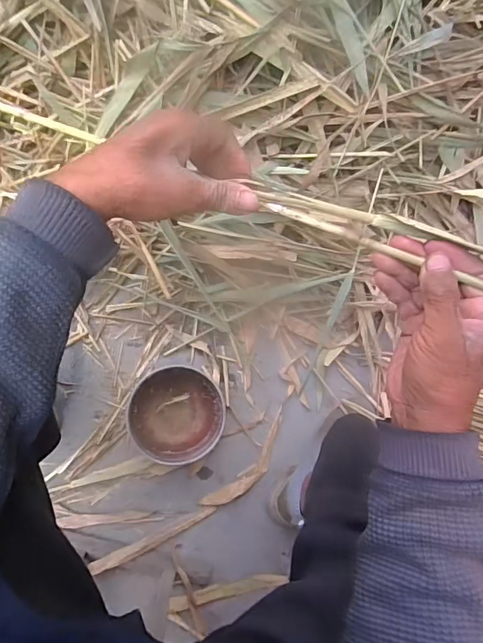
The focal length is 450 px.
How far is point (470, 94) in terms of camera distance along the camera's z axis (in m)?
0.781

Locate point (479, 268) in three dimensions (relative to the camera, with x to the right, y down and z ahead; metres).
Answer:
(0.168, -0.037, 0.316)

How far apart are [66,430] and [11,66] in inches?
23.89

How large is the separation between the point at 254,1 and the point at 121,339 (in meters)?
0.570

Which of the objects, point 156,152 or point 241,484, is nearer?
point 156,152

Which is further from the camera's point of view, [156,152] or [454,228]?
[454,228]

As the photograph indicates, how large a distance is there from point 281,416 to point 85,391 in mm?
359

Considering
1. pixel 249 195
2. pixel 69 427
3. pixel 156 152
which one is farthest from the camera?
pixel 69 427

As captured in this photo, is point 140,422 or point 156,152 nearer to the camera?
point 156,152

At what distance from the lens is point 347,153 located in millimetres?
711

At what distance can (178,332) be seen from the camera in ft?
2.707

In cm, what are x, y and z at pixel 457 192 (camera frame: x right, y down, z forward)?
(38.5, -23.0, 79.8)

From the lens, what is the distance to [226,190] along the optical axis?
1.080ft

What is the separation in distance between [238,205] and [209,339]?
51.6cm

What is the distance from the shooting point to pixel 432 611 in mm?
295

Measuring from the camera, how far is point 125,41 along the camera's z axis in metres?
0.683

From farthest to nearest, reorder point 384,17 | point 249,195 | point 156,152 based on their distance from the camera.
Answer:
point 384,17, point 249,195, point 156,152

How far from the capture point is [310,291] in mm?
851

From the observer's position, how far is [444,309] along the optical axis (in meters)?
0.298

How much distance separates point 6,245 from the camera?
0.264 meters

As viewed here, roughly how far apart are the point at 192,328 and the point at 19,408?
54.5 cm

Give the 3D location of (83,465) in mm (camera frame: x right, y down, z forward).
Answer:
(-277, 251, 781)

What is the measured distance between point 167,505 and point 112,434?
0.164 meters
